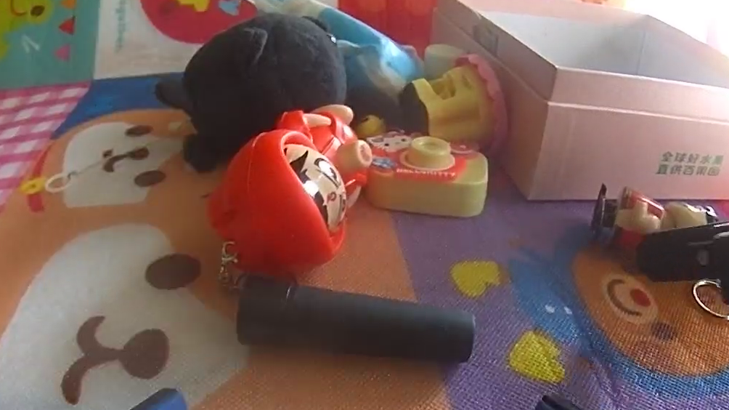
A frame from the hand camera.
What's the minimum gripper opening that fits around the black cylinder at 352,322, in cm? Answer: About 1.9 cm across.
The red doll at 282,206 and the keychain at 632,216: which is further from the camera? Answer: Probably the keychain.
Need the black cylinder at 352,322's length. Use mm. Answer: Around 74 mm long.
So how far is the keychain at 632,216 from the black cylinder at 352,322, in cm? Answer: ~12.9 cm
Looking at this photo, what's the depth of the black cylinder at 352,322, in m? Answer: The black cylinder at 352,322 sits about 0.165 m away.
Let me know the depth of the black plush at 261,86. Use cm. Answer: Around 23.2 cm.
